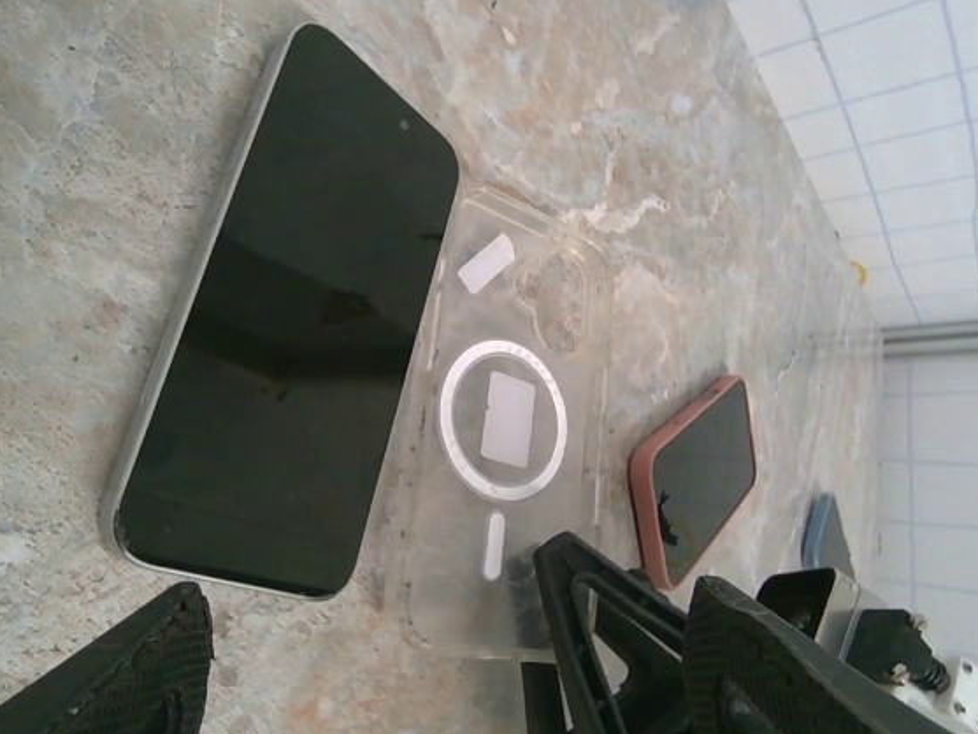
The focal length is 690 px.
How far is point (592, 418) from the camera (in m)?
0.30
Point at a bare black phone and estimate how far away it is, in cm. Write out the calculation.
Location: (301, 308)
Edges: (215, 578), (382, 79)
Span in the image = sqrt((382 - 215)^2 + (578 - 79)^2) = 526 px
Real span: about 14.5 cm
Distance from the camera = focal length * real span / span in the image = 690 * 14.5 / 526 = 19.0 cm
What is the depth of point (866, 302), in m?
0.78
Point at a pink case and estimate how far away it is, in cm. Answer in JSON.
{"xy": [696, 474], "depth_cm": 35.7}
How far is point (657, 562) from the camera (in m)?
0.33
